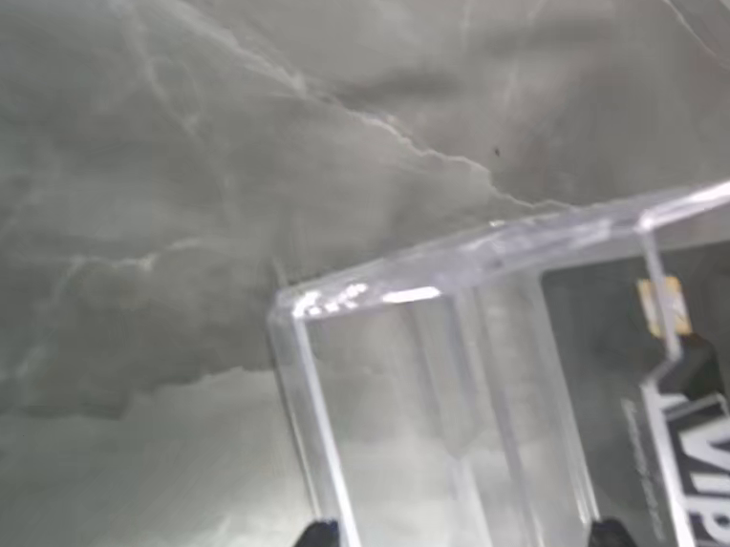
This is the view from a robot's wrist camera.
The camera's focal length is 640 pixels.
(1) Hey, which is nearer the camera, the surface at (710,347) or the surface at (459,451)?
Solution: surface at (710,347)
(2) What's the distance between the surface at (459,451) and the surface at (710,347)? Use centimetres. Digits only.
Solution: 6.4
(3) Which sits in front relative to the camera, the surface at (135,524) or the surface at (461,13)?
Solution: surface at (135,524)
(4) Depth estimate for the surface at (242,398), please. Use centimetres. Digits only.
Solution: 14.1
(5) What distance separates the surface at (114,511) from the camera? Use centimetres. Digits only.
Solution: 13.3
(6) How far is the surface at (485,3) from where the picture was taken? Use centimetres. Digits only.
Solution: 16.1
